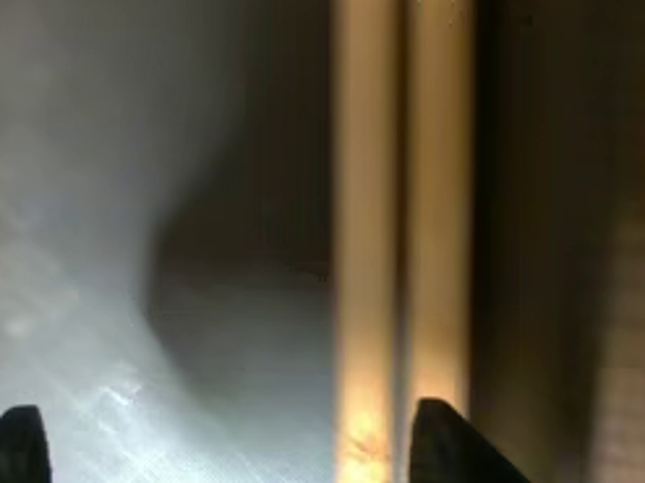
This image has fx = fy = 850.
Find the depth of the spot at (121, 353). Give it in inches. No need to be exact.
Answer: about 5 inches
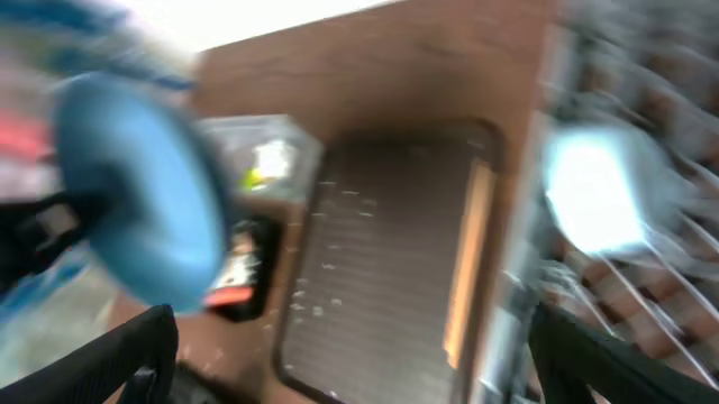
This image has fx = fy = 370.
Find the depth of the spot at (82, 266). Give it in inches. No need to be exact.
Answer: about 34 inches
